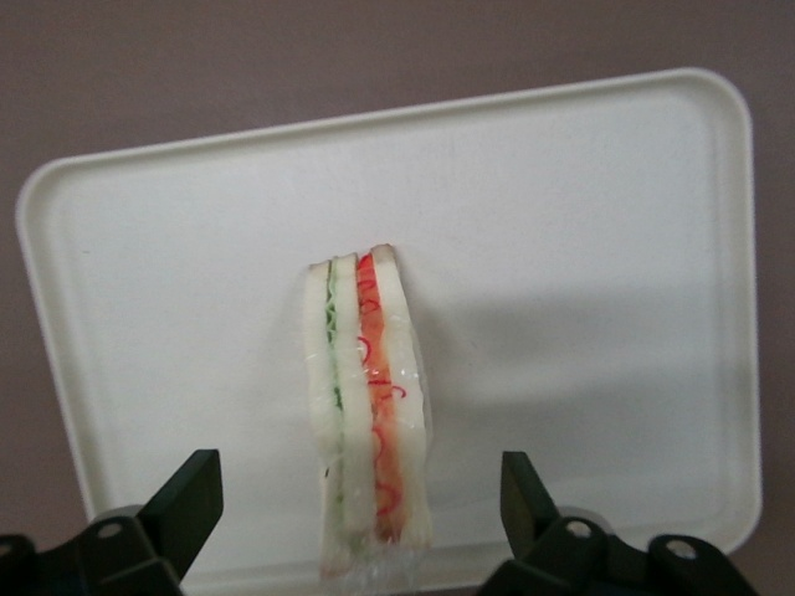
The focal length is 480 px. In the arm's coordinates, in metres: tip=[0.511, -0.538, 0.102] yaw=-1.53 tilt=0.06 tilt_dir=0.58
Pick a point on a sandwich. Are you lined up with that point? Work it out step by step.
Sandwich: at (369, 416)
Where the gripper would land: (373, 421)
Offset right in the image ≈ -0.002 m
Offset up in the image ≈ 0.001 m
Image right, in the arm's axes = (cos(yaw), sin(yaw)) = (cos(-1.53), sin(-1.53)) = (0.041, -0.999)
Image up, in the arm's axes = (-sin(yaw), cos(yaw)) = (0.999, 0.041)
Move = offset right × image right + offset up × image up = -0.002 × (0.041, -0.999) + 0.001 × (0.999, 0.041) = (0.001, 0.002) m
Target = tip + move = (0.511, -0.538) + (0.001, 0.002) = (0.512, -0.536) m
Distance to move = √(0.001² + 0.002²) = 0.002 m
Lined up (within 0.02 m)? 0.002 < 0.02, so yes
